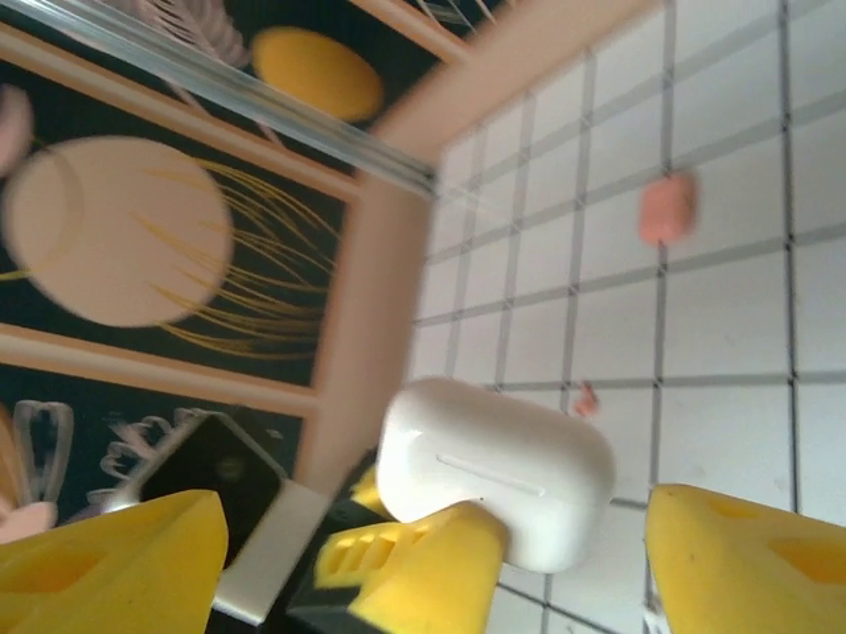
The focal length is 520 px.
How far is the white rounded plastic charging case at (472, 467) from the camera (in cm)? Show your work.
Real size ≈ 5.7 cm
Endpoints: (383, 438), (603, 511)
Size in the image = sqrt((603 - 383)^2 + (511 - 438)^2) = 232 px
Depth = focal length * real size / size in the image = 520 * 5.7 / 232 = 12.8 cm
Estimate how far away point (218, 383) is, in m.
0.705
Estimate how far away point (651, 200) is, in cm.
46.3
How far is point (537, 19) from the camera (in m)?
0.590
